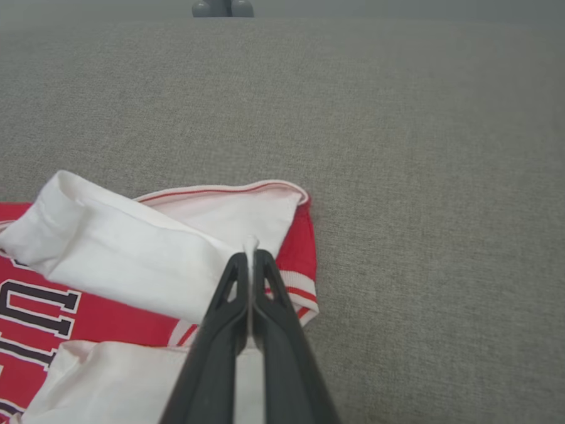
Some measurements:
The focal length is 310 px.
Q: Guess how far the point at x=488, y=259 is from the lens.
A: It's 171 millimeters away.
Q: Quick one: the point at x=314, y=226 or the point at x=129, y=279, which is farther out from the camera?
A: The point at x=314, y=226, I'd say.
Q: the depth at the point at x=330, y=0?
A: Its depth is about 530 millimeters.
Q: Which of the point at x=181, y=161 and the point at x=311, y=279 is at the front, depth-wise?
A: The point at x=311, y=279 is the nearer one.
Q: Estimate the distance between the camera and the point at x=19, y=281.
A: Estimated at 170 millimeters.
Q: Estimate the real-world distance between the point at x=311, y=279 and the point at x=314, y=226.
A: Around 33 millimeters.
